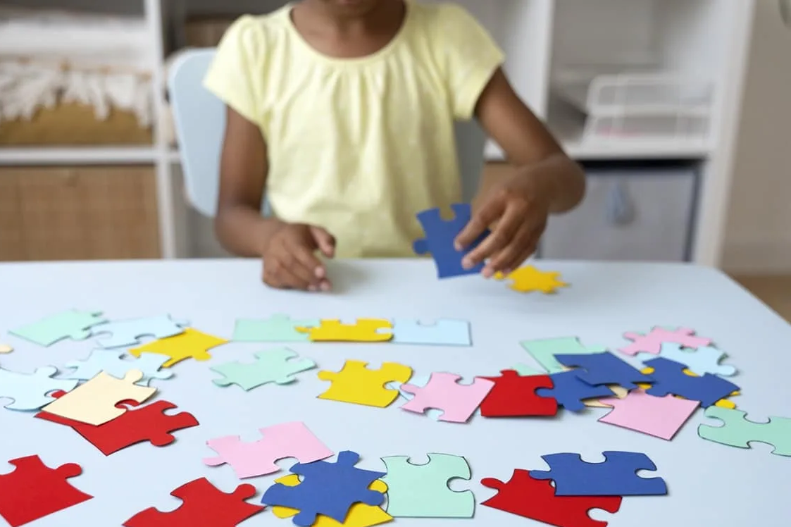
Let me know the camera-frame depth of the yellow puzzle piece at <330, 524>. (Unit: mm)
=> 759 mm
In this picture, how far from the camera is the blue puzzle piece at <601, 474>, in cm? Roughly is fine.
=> 80 cm
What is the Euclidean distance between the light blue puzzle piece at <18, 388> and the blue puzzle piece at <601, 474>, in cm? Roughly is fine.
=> 43 cm
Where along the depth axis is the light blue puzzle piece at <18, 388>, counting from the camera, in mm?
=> 926 mm
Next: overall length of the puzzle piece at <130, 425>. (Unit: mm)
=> 113 mm
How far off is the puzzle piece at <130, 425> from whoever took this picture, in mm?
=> 867 mm
